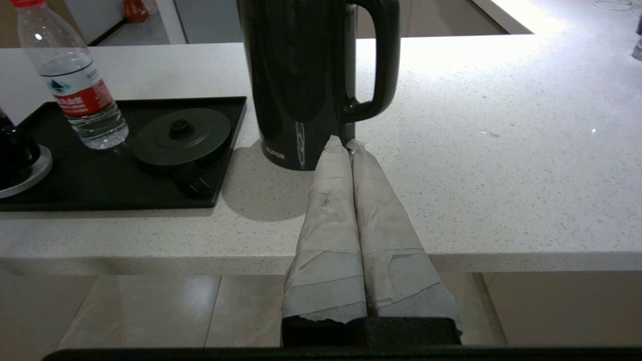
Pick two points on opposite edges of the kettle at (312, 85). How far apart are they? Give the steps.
Real size ≈ 16.3 cm
Edges: (252, 85), (395, 85)
Apparent size = 395 − 252 = 143 px
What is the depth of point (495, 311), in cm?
117.6
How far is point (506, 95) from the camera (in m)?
0.545
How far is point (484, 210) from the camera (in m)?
0.374
